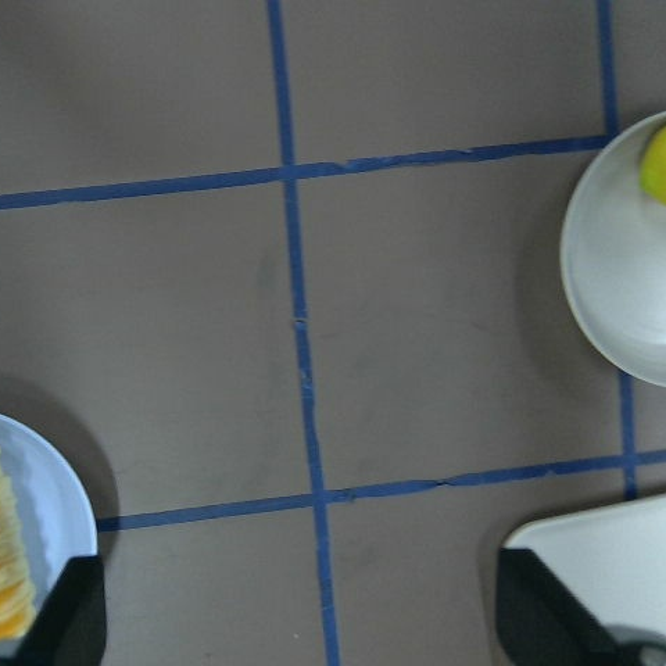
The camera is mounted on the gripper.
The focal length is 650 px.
How much more must the gripper move forward for its fingers to be level with the plate at (623, 242)? Use millimeters. Leave out the unit.

318

Q: lateral offset of the plate at (623, 242) from the end effector's fingertips. Use millimeters. Leave out the unit. Positive means right.

258

in gripper frame, up/down to the plate at (623, 242)? Use millimeters. Leave out the unit. Positive means down.

-89

